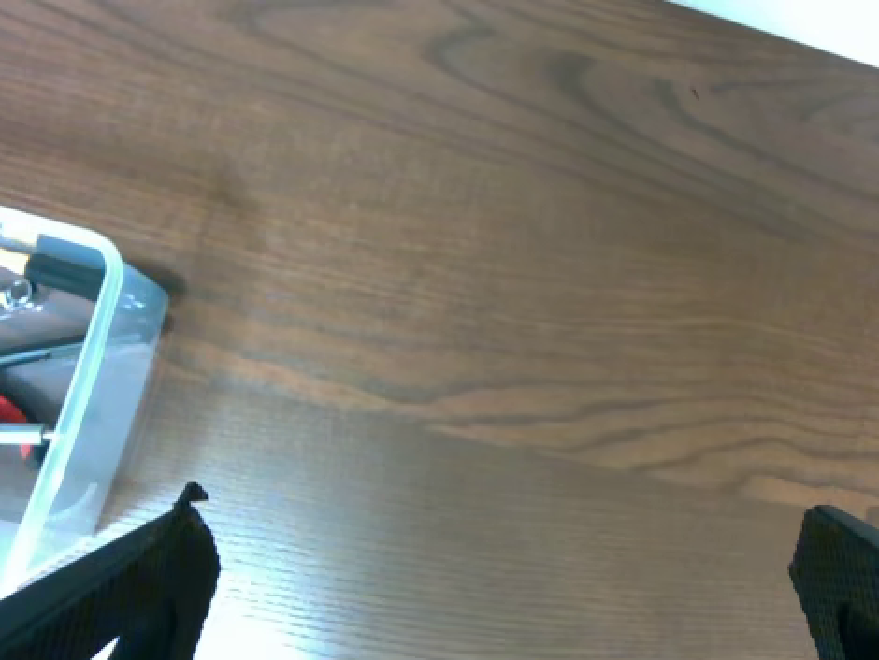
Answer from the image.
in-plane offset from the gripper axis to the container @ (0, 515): 0.300 metres to the left, 0.178 metres down.
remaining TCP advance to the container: 0.209 metres.
